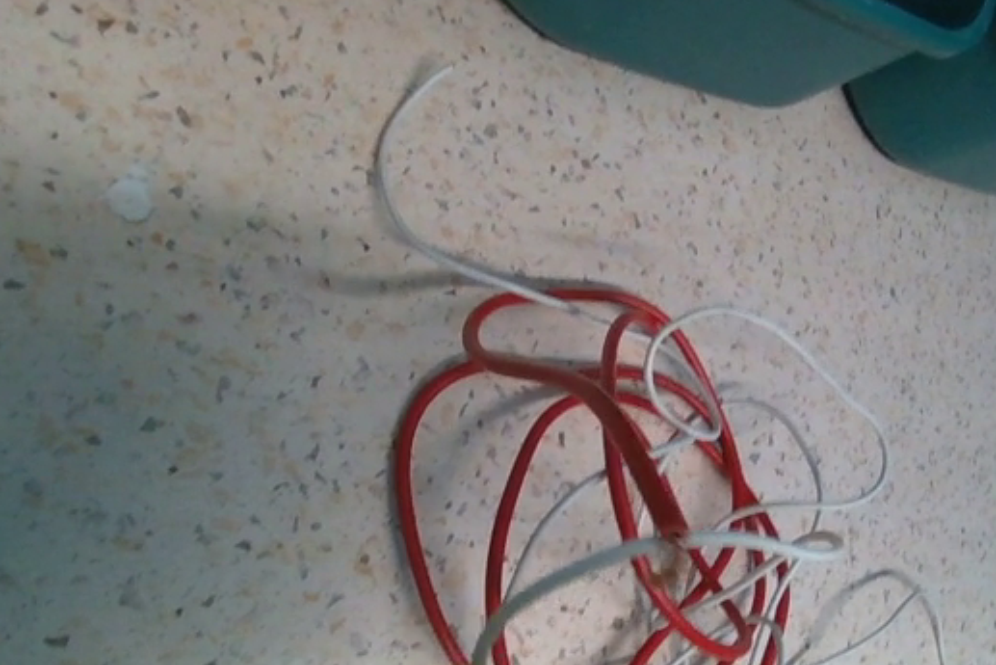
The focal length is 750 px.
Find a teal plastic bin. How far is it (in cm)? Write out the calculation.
Position in the image: (769, 41)
Endpoints: (557, 40), (977, 40)
Size in the image = 977 - 557 = 420 px
Actual size ≈ 11.5 cm
Distance = focal length · actual size / size in the image = 750 · 11.5 / 420 = 20.5 cm
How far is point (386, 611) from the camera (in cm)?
15.2
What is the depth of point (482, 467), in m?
0.170
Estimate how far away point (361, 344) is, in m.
0.156
